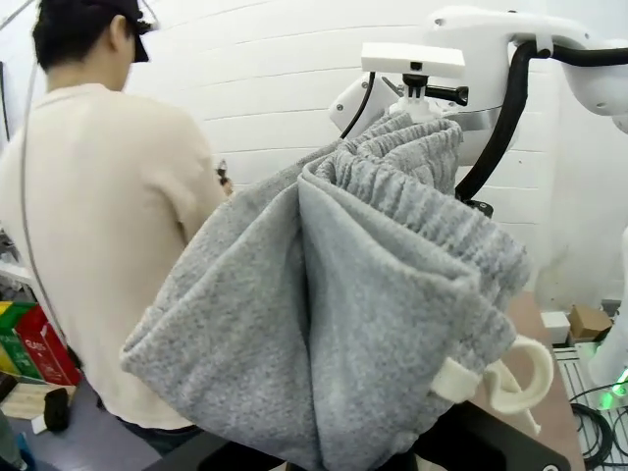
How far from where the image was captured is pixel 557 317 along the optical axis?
4.745 ft

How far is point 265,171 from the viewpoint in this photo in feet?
5.99

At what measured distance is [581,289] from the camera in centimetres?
160.5

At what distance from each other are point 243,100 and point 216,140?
0.894ft

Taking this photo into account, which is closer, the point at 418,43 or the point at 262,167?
the point at 418,43

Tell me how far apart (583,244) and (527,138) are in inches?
26.58

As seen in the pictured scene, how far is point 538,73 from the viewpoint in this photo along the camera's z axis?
123.9 centimetres

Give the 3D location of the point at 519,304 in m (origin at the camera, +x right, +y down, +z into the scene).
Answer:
(0.510, 0.159, 0.762)

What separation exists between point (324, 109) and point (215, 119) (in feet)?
1.93

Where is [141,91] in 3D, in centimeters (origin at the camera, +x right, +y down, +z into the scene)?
(-98.8, -86.1, 177.1)

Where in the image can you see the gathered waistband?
(422, 196)

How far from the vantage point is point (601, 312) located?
138.7 centimetres

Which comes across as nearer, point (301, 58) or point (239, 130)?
point (301, 58)

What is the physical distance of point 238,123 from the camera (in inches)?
68.90

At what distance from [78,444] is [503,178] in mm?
2519

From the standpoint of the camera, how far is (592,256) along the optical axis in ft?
4.96

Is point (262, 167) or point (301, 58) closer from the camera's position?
point (301, 58)

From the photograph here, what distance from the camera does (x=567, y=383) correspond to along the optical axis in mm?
649
